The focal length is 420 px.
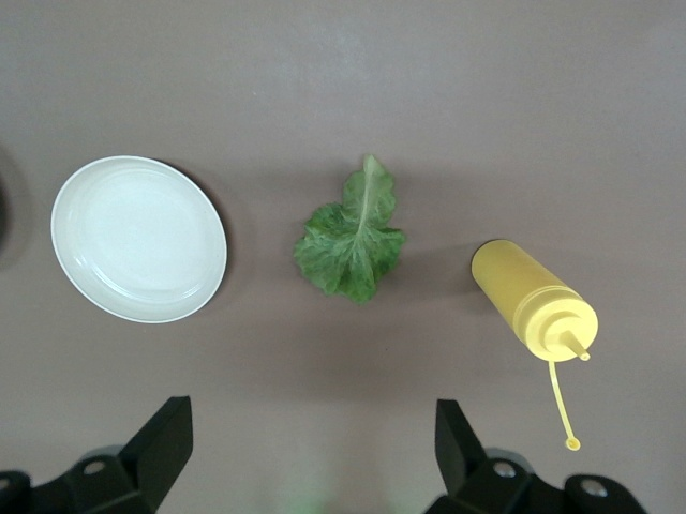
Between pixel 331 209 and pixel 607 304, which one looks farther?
pixel 607 304

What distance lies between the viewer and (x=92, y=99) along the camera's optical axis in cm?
44.2

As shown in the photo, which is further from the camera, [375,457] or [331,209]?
[375,457]

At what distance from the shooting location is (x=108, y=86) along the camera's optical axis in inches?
17.24

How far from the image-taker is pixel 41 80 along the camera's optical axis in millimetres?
436

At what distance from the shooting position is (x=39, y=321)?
52.8 cm

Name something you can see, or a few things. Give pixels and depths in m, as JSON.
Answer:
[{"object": "green lettuce leaf", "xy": [351, 244], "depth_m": 0.476}, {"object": "cream-white plate", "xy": [139, 239], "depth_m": 0.488}, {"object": "yellow squeeze bottle", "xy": [531, 295], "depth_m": 0.356}]

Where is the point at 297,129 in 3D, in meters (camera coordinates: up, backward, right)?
(0.142, -0.452, -0.053)

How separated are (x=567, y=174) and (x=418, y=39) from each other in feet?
0.732

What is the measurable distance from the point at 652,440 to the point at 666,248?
29.2 cm

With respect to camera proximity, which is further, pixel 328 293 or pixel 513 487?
pixel 328 293

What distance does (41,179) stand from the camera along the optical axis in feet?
1.542

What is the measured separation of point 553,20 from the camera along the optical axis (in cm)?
41.6

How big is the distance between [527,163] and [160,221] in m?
0.425

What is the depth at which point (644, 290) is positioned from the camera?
0.513 meters

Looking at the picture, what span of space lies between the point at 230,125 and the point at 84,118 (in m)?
0.161

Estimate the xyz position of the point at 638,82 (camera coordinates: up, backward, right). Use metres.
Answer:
(0.186, -0.435, 0.310)

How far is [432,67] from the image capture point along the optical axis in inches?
16.98
